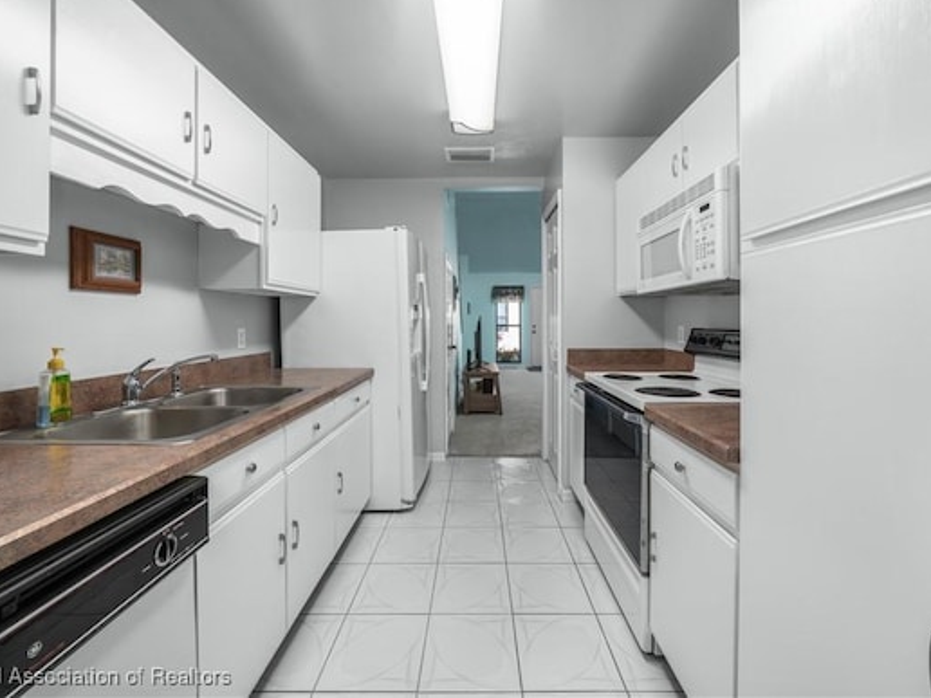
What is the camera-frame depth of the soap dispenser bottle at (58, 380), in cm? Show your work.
Edge pixels: (58, 347), (61, 422)
True size parallel to the image plane ≈ 22.3 cm
Size in the image = √((61 − 58)² + (422 − 347)²) = 75 px
Focal length ≈ 480 px
Distance from the camera = focal length × true size / size in the image = 480 × 22.3 / 75 = 142.7 cm
